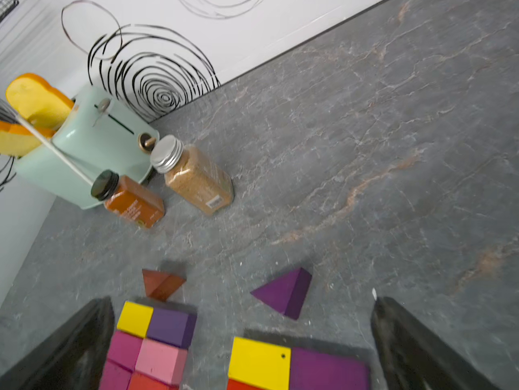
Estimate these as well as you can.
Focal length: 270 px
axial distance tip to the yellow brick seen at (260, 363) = 8 cm
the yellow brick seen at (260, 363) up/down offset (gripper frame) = 17 cm down
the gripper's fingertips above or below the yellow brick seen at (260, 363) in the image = above
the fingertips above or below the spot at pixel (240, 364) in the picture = above
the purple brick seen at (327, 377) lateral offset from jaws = 6 cm right
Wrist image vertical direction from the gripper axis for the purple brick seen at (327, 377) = down
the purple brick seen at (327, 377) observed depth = 21 cm
